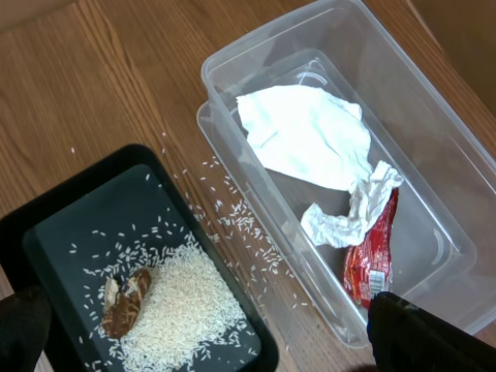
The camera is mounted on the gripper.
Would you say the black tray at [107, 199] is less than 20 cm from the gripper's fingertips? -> No
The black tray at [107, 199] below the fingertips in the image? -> No
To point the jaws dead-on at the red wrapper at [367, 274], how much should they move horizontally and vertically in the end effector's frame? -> Right by 0.167 m; down by 0.169 m
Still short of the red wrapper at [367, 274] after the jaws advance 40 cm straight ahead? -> No
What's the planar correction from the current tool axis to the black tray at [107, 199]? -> Left by 0.118 m; down by 0.110 m
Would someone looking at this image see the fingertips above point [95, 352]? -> Yes
